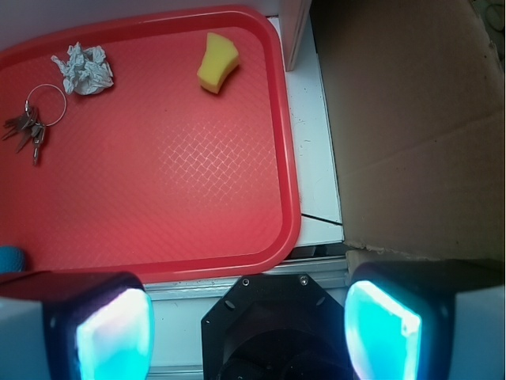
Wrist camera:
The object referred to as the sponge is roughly 5.9 cm long.
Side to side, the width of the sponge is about 3.7 cm.
